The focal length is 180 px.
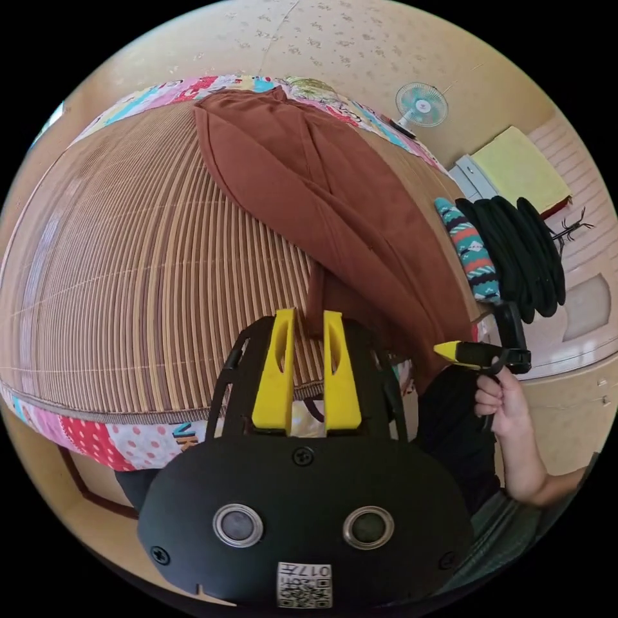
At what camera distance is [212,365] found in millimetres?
158

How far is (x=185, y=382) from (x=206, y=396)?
0.026m

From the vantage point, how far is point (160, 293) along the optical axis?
6.12 inches

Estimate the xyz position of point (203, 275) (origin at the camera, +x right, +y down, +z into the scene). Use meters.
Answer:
(-0.119, -0.044, 0.176)

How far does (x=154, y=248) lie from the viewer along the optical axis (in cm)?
16.1

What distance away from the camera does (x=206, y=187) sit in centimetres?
20.2

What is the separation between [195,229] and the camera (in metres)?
0.184

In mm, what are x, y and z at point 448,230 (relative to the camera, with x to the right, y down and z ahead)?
(479, -301, 486)

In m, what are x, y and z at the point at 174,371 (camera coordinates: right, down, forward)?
(-0.135, 0.054, 0.144)

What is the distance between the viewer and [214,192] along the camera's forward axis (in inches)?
8.05

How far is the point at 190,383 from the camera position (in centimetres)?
14.6

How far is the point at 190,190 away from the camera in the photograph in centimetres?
19.3

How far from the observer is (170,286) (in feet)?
0.528

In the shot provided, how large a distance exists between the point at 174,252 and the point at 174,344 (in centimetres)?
10.7
